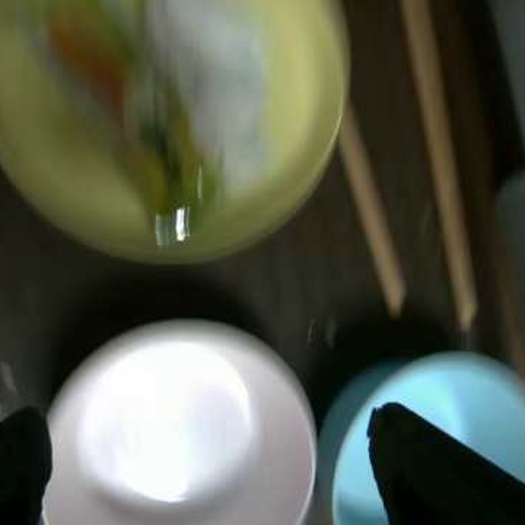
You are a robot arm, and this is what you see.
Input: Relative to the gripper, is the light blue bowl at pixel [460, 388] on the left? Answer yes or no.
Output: No
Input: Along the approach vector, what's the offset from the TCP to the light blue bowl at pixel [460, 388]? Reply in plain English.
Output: In the pointing direction, the distance still to close between the jaws and the light blue bowl at pixel [460, 388] is 5.0 inches.
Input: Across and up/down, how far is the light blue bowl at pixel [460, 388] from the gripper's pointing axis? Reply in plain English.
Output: In the end effector's frame, pointing the fingers straight at the light blue bowl at pixel [460, 388] calls for a shift of 5.4 inches to the right and 3.9 inches down.
